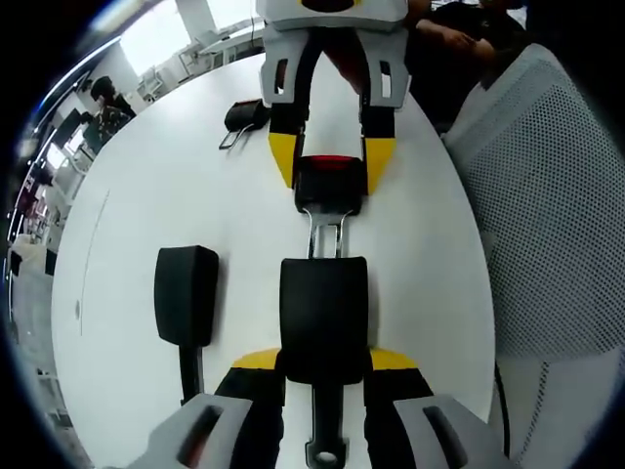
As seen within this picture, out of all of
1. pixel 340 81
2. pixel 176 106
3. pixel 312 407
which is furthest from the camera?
pixel 176 106

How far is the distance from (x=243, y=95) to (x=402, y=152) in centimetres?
26.6

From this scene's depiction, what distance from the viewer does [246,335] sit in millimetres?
131

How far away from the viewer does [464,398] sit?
0.097 metres

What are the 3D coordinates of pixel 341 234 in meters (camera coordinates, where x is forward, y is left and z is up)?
(0.144, -0.013, 0.011)

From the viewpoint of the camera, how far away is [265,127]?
20.2cm

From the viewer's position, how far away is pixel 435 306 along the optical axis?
0.124 metres

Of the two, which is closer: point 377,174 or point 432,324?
point 432,324

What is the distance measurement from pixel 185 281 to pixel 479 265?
219 millimetres

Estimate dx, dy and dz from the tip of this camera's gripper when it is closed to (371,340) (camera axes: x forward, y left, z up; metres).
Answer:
(0.007, -0.028, 0.000)

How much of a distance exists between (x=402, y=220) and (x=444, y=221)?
3.7 centimetres

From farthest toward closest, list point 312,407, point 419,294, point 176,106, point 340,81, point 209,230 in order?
point 176,106
point 340,81
point 209,230
point 419,294
point 312,407

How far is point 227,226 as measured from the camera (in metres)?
0.161

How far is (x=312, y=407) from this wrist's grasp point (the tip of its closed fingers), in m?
0.044

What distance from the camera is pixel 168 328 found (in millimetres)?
114

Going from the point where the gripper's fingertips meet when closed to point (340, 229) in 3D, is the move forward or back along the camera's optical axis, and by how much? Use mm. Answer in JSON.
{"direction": "forward", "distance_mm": 29}

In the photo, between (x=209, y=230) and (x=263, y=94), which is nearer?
(x=263, y=94)

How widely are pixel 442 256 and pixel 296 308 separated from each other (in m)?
0.110

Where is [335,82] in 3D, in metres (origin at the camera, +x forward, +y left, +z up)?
(0.229, -0.019, 0.243)

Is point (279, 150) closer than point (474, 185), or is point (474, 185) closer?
point (279, 150)

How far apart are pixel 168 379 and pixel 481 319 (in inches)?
10.50

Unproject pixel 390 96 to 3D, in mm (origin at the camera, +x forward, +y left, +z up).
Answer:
(104, -45, 102)

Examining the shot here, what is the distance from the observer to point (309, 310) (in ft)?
0.332

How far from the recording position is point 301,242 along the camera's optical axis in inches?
5.87

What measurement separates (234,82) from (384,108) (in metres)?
0.358

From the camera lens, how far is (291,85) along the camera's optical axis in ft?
0.344

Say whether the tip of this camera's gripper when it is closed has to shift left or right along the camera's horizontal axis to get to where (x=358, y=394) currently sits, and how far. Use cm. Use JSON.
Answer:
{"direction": "right", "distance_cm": 2.0}
